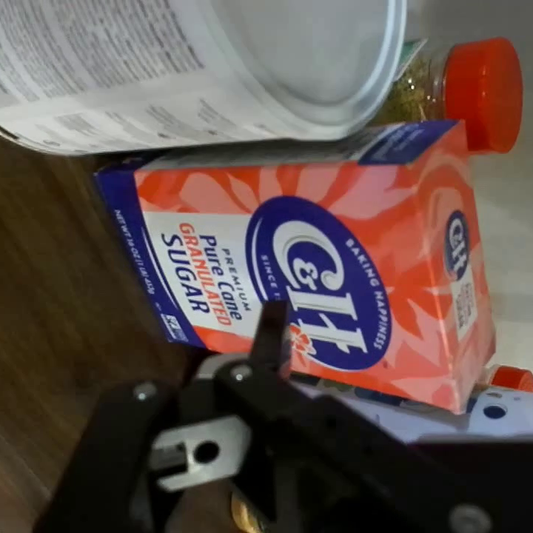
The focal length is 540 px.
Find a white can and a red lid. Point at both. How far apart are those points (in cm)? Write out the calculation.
White can: pixel (90, 76), depth ~ 15.6 cm
Red lid: pixel (482, 69), depth ~ 24.9 cm
Difference across the image ~ 14.2 cm
Depth difference = 24.9 - 15.6 = 9.3 cm
Straight-line distance = sqrt(difference across the image**2 + depth difference**2) = sqrt(14.2**2 + 9.3**2) = 17.0 cm
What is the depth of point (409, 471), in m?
0.078
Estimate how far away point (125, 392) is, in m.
0.106
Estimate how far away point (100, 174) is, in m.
0.248
